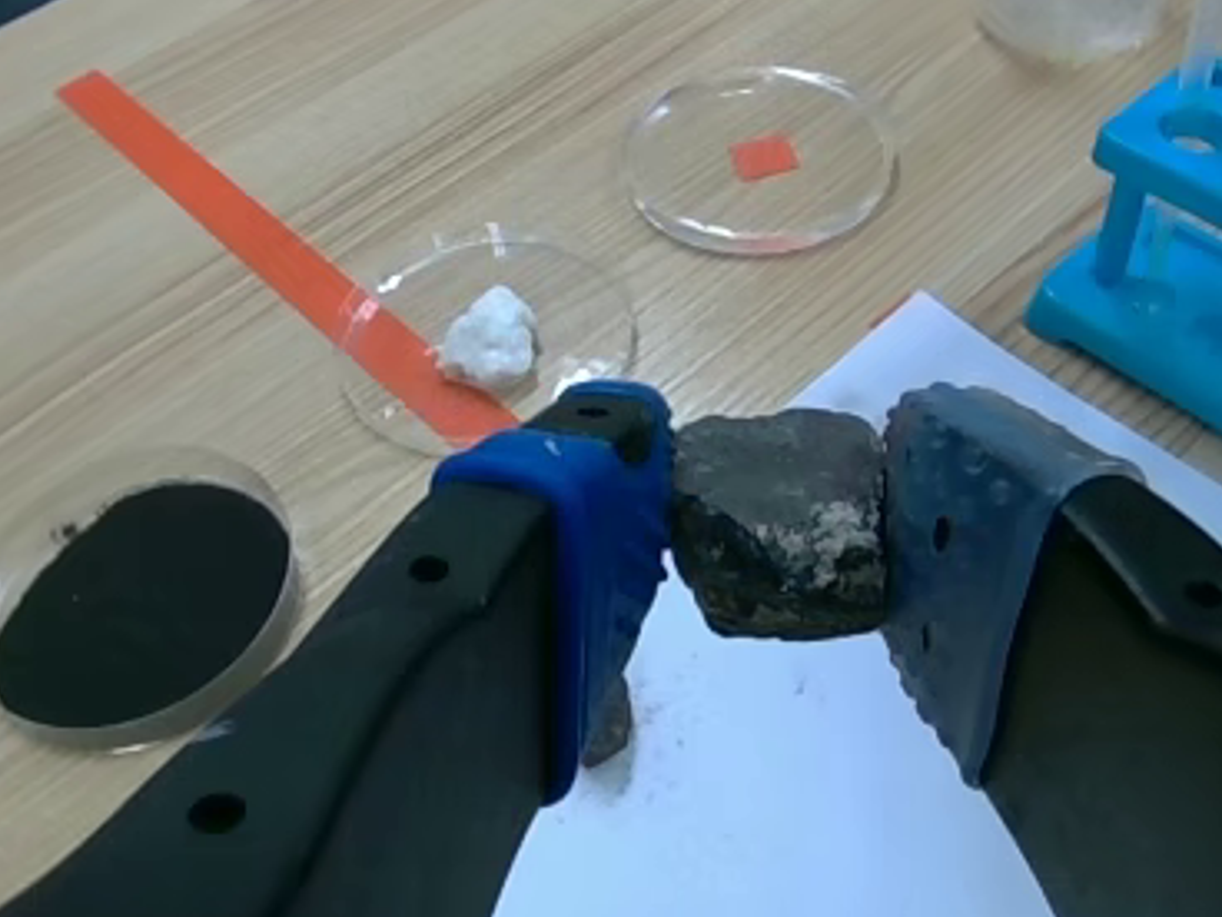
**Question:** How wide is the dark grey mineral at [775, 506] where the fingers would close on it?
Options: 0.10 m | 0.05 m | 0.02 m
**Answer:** 0.02 m

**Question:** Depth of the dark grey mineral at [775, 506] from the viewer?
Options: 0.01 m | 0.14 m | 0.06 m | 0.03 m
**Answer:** 0.14 m

